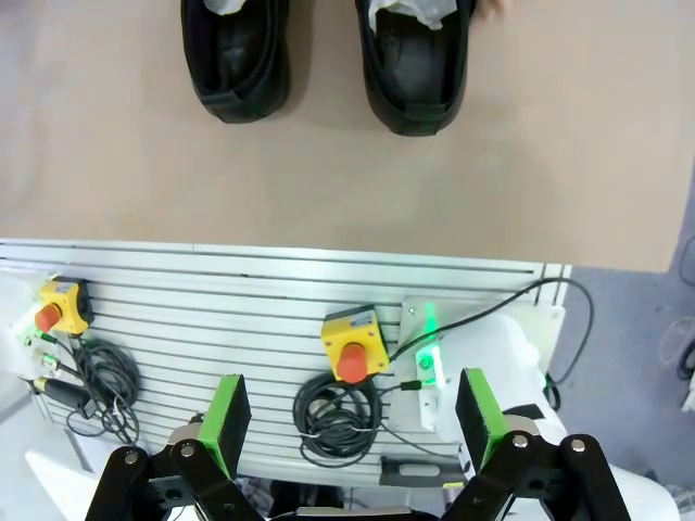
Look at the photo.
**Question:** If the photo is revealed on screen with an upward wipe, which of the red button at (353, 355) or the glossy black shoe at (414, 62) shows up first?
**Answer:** the red button

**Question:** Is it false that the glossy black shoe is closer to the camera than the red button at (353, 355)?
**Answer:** no

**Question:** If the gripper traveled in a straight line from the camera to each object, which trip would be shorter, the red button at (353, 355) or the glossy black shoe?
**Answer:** the glossy black shoe

